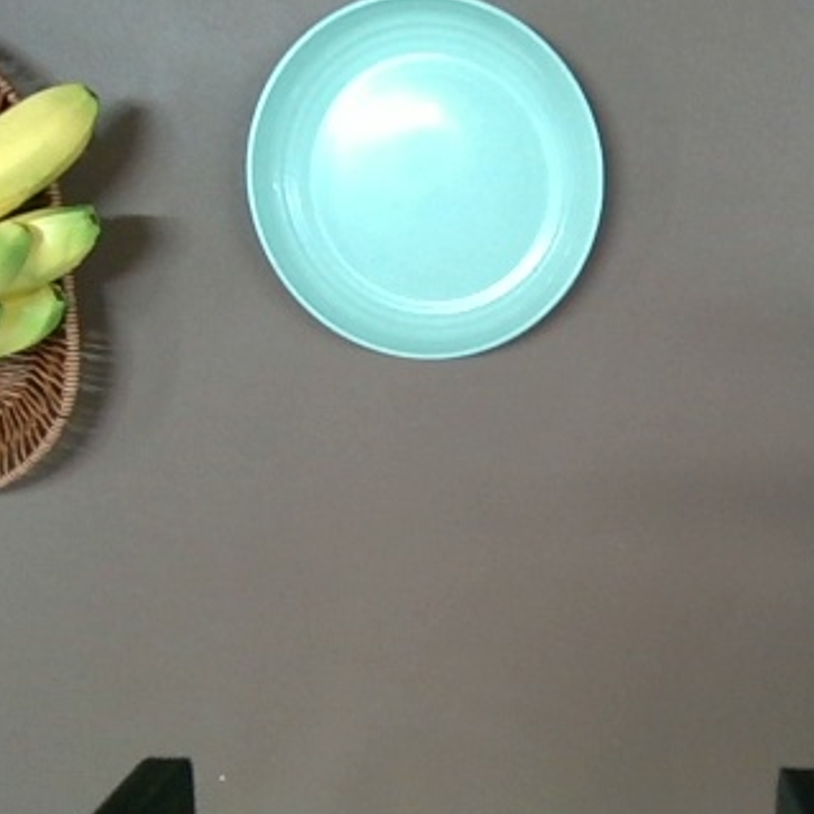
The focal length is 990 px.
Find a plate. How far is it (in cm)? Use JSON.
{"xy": [424, 151], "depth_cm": 56.1}
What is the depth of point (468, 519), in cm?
62.7
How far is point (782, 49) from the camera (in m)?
0.548
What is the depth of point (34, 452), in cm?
58.7
